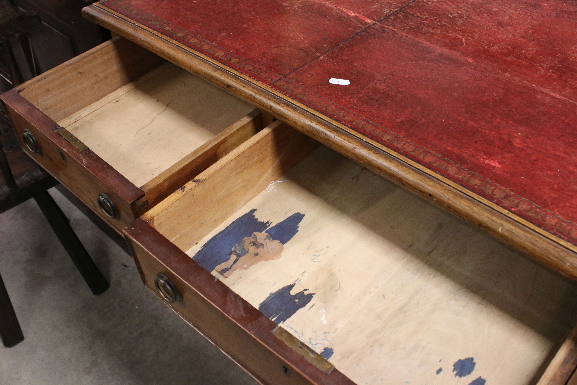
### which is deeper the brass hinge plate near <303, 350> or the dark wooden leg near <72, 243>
The dark wooden leg.

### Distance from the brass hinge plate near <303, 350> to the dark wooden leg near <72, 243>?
Approx. 67.8 cm.

